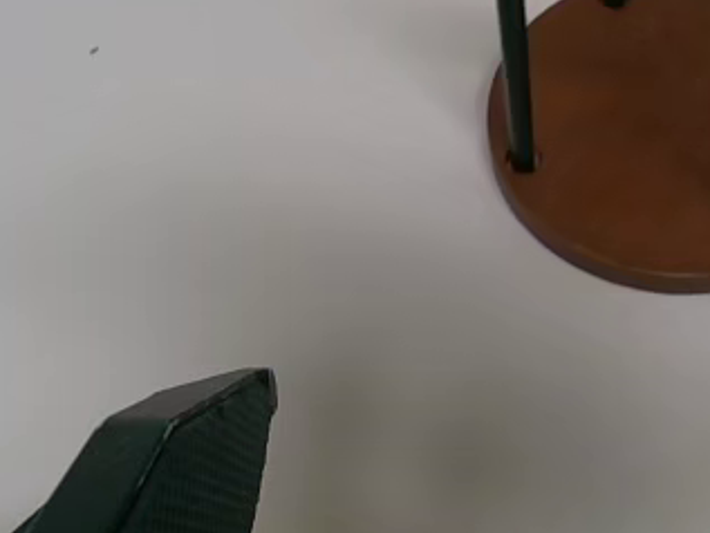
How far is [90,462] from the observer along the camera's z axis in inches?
2.98

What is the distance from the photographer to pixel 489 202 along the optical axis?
0.24 m

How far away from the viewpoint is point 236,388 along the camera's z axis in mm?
96

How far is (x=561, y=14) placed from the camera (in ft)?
0.85

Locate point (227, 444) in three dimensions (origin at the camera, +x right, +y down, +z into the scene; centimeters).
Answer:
(-1.3, 1.8, 9.1)

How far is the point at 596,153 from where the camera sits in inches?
9.24

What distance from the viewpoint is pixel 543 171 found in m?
0.24

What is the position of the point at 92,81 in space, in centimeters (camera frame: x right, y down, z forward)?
(-8.1, -5.8, 29.5)

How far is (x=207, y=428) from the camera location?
8.5 centimetres

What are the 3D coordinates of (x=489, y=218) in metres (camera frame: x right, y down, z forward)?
(0.037, -0.013, 0.241)

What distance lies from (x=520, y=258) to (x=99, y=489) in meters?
0.17

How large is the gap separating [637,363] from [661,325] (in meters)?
0.01

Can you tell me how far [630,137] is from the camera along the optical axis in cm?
23.5

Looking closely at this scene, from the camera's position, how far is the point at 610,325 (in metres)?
0.22
